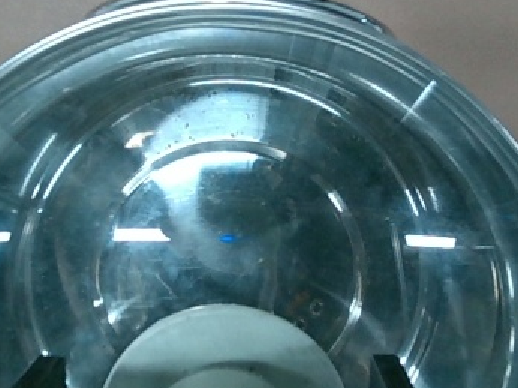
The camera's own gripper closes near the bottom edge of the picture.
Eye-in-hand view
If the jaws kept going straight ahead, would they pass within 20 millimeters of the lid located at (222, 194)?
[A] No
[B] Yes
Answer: [A]
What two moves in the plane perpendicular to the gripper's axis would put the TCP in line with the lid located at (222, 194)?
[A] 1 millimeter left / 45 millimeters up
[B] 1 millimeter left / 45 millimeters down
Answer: [A]
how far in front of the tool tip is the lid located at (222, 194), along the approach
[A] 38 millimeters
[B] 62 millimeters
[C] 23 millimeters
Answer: [A]
